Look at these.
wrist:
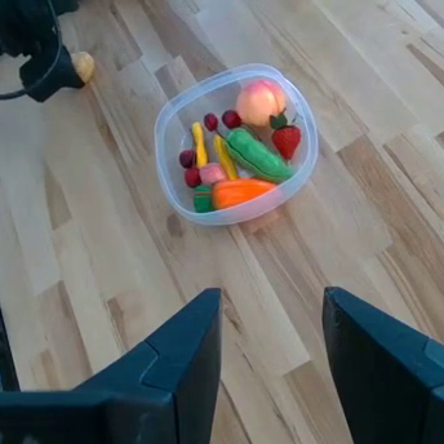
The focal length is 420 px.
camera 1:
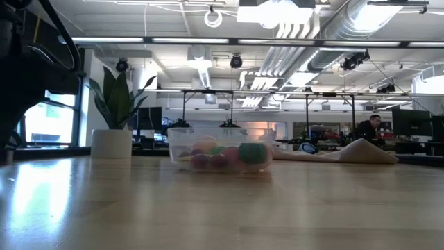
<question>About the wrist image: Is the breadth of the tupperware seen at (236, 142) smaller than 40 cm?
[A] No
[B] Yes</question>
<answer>[B]</answer>
